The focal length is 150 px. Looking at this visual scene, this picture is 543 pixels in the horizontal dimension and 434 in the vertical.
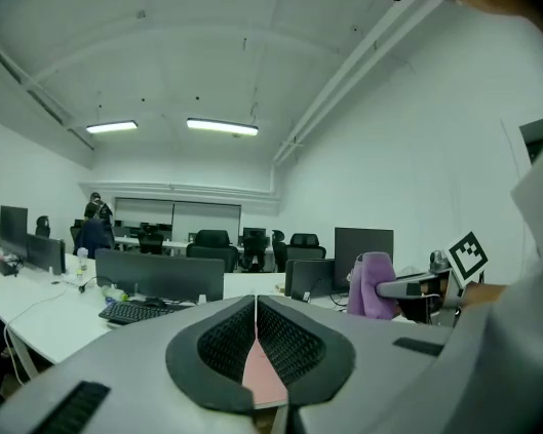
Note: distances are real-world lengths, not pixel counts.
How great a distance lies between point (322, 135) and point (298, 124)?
486 mm

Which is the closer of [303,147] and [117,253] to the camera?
[117,253]

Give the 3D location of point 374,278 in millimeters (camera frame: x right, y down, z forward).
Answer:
(183, 107, 242)

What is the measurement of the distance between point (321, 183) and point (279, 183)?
1662mm

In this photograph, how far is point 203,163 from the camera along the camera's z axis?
3.41m

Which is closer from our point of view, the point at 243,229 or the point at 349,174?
the point at 349,174

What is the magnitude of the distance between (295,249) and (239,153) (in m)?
2.87

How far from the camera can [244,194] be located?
353.3 centimetres

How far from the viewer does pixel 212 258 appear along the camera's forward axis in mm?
1422

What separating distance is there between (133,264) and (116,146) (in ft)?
14.63

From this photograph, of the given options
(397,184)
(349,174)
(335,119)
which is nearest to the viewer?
(397,184)

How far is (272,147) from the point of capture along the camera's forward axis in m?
3.64

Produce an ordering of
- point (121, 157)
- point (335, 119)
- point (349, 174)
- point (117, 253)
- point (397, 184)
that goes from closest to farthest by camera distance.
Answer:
point (117, 253), point (397, 184), point (349, 174), point (335, 119), point (121, 157)

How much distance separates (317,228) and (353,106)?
1846 mm

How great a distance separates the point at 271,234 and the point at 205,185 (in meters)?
2.02

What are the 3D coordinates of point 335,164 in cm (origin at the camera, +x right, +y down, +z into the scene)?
(93.1, -75.8, 215.1)

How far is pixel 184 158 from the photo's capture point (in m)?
3.28

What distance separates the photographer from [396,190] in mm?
1255

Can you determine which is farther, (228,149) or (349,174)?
(228,149)

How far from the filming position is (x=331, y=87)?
1.49 m

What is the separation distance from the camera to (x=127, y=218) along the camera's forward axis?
3081mm

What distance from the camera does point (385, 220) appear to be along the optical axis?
136.4 centimetres

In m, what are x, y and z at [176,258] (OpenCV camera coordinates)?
(-0.497, 0.217, 0.708)
